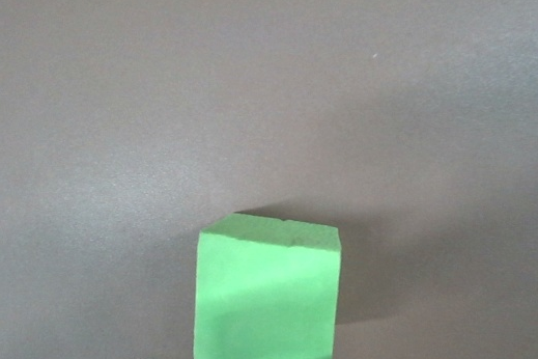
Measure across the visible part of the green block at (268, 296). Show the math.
Actual size ≈ 5.9 cm
Edges: (196, 290), (336, 303)
Size in the image = √((336 - 196)² + (303 - 290)²) = 141 px
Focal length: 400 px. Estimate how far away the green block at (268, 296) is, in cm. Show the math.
Distance = focal length · actual size / size in the image = 400 · 5.9 / 141 = 16.7 cm
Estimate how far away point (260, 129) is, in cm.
21.4
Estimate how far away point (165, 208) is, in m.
0.23
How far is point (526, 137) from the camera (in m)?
0.20
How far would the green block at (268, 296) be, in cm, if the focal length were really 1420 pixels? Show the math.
Distance = focal length · actual size / size in the image = 1420 · 5.9 / 141 = 59.4 cm
